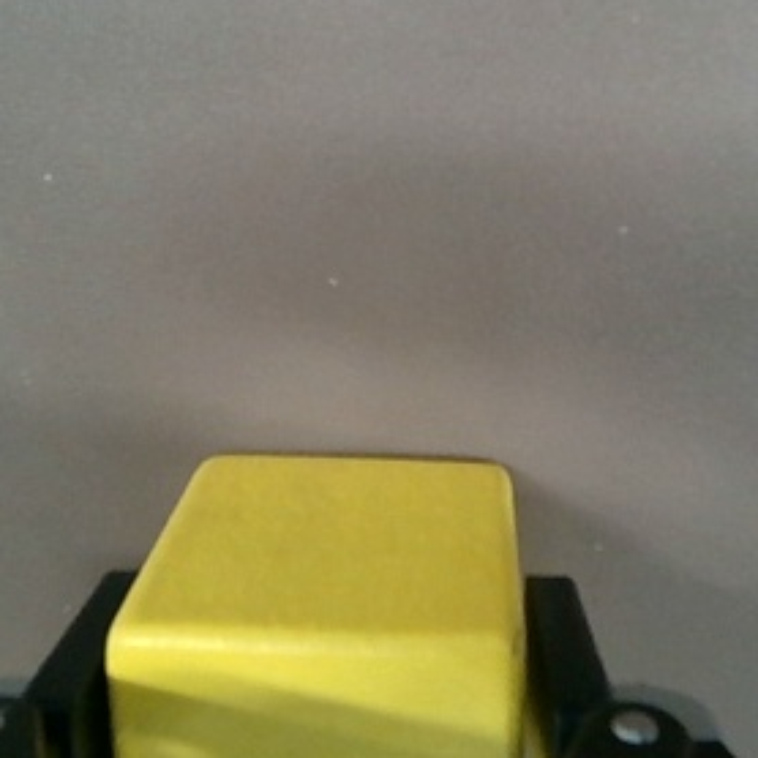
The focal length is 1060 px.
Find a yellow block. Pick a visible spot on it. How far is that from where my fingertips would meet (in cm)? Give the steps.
Where the fingertips would meet: at (346, 633), depth ≈ 16.4 cm
Yellow block: at (314, 647), depth ≈ 12.3 cm
Ahead = object depth − fingertip depth = 12.3 − 16.4 = -4.1 cm
Right of the fingertips ≈ -0.1 cm
Down from the fingertips ≈ -1.3 cm
Straight-line distance = √(ahead² + right² + down²) = √((-4.1)² + (-0.1)² + (-1.3)²) = 4.3 cm
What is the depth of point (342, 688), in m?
0.12
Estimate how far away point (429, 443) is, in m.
0.17
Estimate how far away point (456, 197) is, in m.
0.16
